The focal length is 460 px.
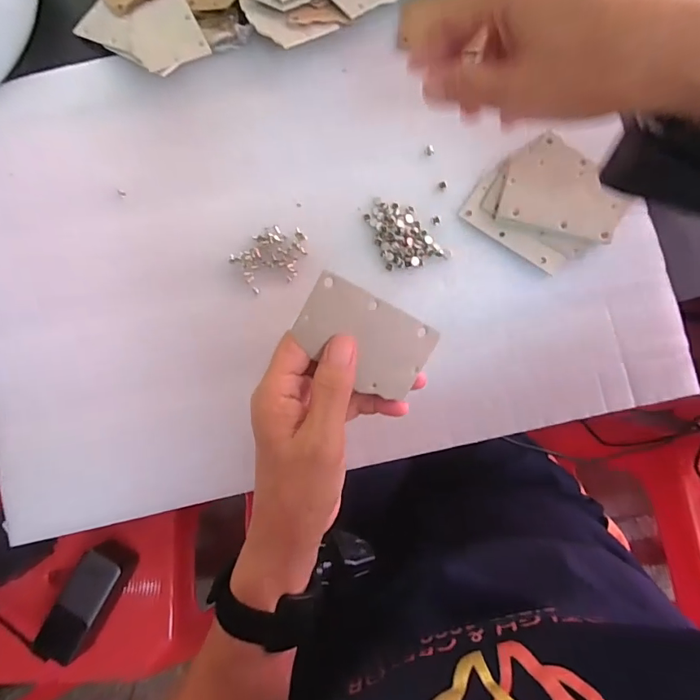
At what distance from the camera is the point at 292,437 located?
25.2cm

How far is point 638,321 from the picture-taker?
13.56 inches

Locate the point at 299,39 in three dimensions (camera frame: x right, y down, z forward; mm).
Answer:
(-38, -238, 352)

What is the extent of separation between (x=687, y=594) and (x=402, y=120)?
26.98 inches

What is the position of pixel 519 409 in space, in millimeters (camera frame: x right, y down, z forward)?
(126, 44, 339)

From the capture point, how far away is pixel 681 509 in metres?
0.602

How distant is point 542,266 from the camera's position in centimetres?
34.6

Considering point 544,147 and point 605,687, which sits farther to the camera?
point 544,147

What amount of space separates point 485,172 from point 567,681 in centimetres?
32.3

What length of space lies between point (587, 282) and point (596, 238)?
32mm

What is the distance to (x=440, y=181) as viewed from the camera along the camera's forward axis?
1.169 feet

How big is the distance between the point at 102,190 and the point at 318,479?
291mm

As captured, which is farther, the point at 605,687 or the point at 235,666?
the point at 235,666

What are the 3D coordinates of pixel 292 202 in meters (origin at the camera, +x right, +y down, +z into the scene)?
(-0.046, -0.118, 0.364)

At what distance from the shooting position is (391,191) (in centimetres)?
36.0

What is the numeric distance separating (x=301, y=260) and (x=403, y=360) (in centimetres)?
12.7

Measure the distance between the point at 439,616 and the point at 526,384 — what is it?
17.0 centimetres

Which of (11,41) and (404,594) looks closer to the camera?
(404,594)

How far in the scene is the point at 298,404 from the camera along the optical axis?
25.8 cm

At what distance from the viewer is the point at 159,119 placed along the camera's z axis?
0.368 meters

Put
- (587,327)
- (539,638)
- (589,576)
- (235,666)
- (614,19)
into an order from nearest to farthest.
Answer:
(614,19), (539,638), (235,666), (589,576), (587,327)

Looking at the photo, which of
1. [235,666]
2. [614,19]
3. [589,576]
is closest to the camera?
[614,19]

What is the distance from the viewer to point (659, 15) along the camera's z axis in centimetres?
17.3
